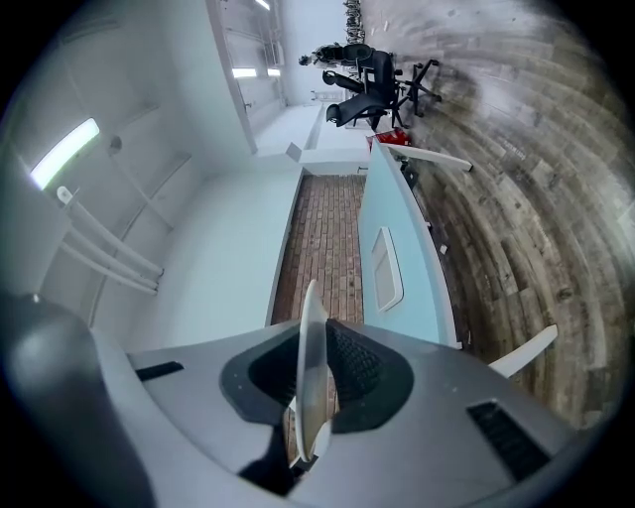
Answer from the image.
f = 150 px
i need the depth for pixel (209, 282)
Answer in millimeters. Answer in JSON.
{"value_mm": 1109}
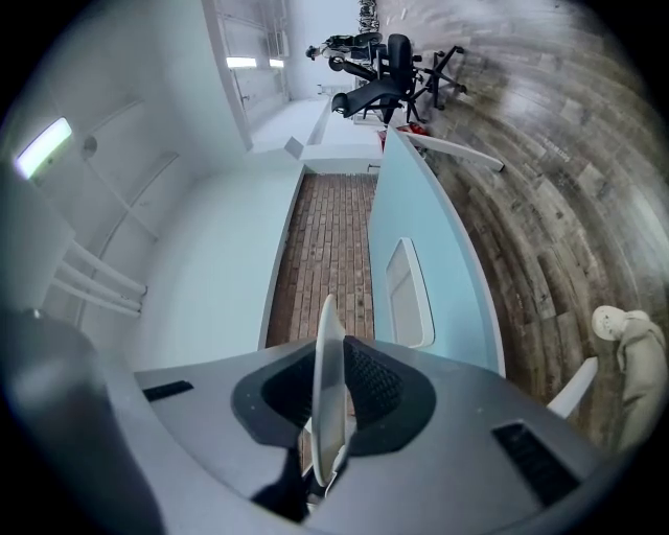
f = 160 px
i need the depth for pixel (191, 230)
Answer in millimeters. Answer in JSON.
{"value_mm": 1262}
